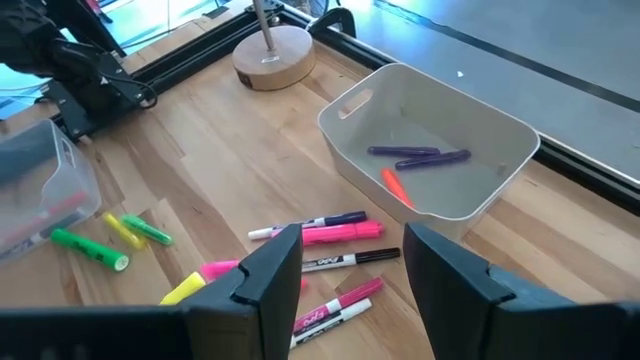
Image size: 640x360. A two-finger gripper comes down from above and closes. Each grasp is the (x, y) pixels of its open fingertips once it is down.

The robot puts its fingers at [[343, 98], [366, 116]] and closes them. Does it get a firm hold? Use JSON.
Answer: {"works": true}

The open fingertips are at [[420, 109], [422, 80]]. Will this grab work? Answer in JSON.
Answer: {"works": true}

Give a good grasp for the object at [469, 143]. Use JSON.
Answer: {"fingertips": [[359, 207], [390, 183]]}

